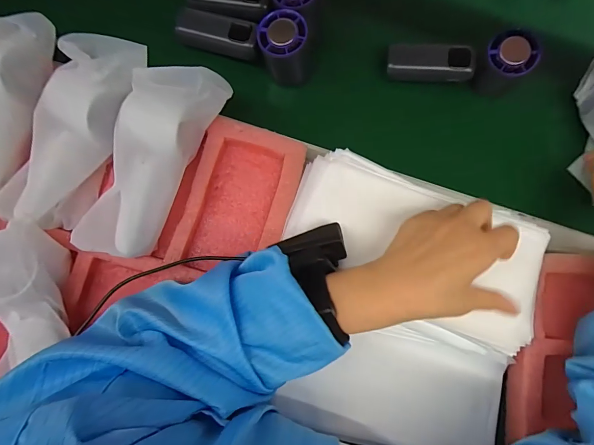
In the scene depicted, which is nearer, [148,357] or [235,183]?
[148,357]

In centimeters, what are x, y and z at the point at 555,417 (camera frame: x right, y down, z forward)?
(25.4, 19.2, 33.2)

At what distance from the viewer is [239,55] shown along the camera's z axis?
0.372 m

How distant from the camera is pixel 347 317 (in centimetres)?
26.6

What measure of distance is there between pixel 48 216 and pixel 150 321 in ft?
0.479

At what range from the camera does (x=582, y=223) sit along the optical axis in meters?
0.408

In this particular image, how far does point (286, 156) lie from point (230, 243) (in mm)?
109

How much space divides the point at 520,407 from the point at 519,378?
0.028m

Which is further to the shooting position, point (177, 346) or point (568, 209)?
point (568, 209)

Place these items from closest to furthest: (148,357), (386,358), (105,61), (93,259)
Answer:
(148,357) → (105,61) → (93,259) → (386,358)

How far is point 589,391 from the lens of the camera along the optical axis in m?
0.287

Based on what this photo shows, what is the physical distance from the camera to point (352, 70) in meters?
0.391

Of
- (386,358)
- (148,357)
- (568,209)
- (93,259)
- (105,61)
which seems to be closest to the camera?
(148,357)

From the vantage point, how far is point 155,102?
0.296 metres

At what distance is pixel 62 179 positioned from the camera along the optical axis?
316mm

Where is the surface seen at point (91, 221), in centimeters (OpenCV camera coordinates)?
(-18.7, -0.1, 30.7)

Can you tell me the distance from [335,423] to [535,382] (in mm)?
204

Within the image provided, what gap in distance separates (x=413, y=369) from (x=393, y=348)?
31 mm

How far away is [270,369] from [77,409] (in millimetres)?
135

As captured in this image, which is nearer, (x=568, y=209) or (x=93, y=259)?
(x=93, y=259)

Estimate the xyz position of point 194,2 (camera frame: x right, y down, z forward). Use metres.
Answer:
(-0.113, -0.243, 0.373)

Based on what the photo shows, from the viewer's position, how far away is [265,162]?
1.191 ft

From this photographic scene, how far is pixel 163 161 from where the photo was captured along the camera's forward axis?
0.989 ft
